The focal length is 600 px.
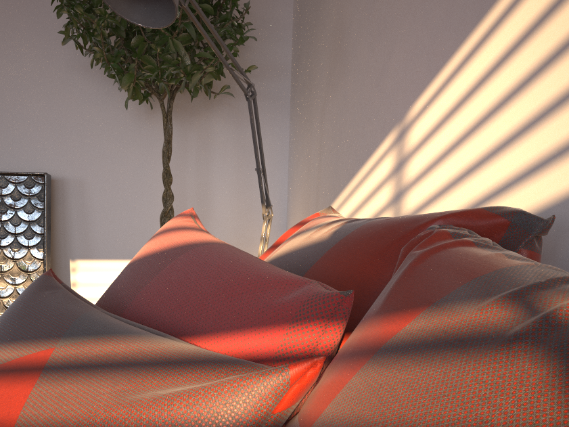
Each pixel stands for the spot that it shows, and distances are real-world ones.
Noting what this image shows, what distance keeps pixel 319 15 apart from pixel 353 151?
745 mm

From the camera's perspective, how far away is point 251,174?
2.85 m

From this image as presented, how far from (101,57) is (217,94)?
0.51m

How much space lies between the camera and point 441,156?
1.18 meters

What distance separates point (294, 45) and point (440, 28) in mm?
1639

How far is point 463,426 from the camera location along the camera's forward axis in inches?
13.5

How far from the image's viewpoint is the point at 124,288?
963 millimetres

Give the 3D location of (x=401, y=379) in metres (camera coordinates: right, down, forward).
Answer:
(0.08, 0.12, 0.43)

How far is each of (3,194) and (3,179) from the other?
63 mm

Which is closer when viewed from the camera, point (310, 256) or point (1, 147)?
point (310, 256)

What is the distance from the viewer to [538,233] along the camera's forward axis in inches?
27.3

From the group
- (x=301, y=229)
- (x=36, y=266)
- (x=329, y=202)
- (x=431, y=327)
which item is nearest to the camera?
(x=431, y=327)

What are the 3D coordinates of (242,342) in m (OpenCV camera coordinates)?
(-0.05, 0.14, 0.67)

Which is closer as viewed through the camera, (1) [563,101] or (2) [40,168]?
(1) [563,101]

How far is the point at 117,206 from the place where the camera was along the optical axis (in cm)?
276

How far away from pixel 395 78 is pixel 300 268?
698 millimetres

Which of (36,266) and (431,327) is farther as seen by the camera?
(36,266)

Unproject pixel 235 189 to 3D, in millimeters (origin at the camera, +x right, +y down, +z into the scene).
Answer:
(-231, -112, 2847)

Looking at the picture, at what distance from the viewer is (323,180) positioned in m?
2.16

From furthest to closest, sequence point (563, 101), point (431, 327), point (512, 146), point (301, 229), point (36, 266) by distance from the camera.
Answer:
1. point (36, 266)
2. point (301, 229)
3. point (512, 146)
4. point (563, 101)
5. point (431, 327)

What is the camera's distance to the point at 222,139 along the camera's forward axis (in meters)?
2.82

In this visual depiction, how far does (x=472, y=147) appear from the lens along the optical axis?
1.05m

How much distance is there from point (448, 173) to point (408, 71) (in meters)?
0.33
